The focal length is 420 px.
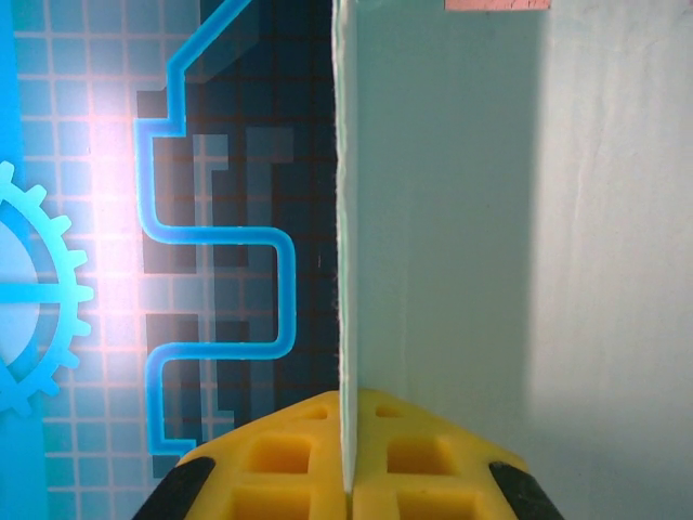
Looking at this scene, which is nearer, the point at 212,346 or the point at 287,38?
the point at 287,38

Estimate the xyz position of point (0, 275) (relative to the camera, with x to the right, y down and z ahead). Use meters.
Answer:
(-0.343, 0.016, 0.414)

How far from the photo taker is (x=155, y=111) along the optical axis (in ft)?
1.313

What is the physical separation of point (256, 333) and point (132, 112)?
0.244m

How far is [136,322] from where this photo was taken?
1.381ft

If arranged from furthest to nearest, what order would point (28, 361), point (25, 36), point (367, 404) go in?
point (28, 361) > point (25, 36) > point (367, 404)

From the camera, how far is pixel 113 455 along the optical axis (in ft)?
1.427

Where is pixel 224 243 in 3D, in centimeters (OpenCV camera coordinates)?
(-11.9, -1.6, 41.4)

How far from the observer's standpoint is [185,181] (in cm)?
40.7

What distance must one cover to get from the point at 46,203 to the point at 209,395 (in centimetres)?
24.9

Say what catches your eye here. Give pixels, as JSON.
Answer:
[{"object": "upright wall", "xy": [433, 217]}]

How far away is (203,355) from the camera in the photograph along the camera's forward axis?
0.425 m

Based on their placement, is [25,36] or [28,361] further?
[28,361]

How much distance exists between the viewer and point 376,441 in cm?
6.9

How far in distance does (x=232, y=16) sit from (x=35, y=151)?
229 mm

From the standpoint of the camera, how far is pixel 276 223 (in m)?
0.412

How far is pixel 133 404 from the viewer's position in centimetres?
43.0

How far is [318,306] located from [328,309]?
0.40 inches
